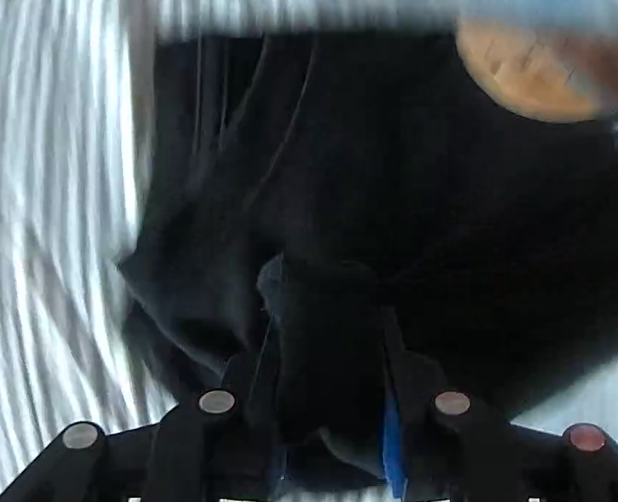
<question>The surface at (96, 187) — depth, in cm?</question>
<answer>18.8</answer>
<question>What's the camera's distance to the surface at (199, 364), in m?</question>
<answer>0.178</answer>
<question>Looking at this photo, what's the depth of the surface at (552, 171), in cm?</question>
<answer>19.4</answer>
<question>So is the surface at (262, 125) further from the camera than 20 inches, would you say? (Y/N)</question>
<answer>N</answer>
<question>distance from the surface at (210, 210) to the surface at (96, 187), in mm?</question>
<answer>58</answer>
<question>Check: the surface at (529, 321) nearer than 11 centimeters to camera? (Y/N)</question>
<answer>N</answer>
